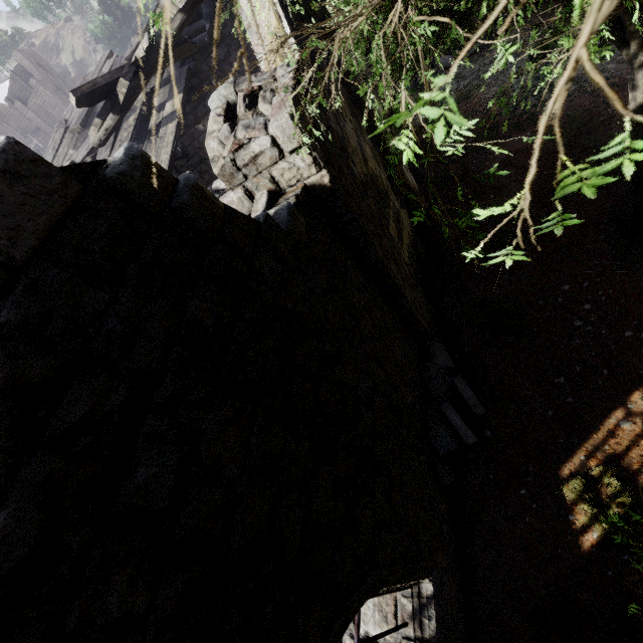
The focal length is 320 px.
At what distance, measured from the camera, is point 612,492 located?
4992 mm

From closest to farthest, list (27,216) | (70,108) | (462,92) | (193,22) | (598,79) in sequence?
(598,79) → (27,216) → (193,22) → (70,108) → (462,92)

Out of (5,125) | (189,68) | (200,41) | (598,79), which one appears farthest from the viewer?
(5,125)

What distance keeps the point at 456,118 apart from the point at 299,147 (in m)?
3.48

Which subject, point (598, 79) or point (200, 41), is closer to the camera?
point (598, 79)

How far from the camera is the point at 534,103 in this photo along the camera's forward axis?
11047mm

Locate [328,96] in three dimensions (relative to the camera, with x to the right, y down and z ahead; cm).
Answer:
(11, -394, 564)

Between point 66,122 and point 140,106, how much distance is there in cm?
384

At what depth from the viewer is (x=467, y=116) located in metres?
13.1

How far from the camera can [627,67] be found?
965 cm

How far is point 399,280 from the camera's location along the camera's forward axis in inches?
234

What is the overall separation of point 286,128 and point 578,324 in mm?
6871

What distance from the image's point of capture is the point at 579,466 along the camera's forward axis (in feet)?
18.0

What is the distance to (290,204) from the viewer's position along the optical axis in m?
3.57

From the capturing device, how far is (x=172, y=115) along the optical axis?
27.8ft

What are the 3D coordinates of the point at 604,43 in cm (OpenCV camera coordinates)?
(236, -232, 268)

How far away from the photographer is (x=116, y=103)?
7.38m

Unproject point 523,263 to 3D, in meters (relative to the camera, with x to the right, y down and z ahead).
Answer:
(5.12, -1.46, 8.13)

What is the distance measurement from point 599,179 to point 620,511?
6.64 metres

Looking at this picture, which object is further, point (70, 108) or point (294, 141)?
point (70, 108)

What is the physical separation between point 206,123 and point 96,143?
6289 millimetres

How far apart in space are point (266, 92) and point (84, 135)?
9.69 metres

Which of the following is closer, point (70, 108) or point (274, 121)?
point (274, 121)
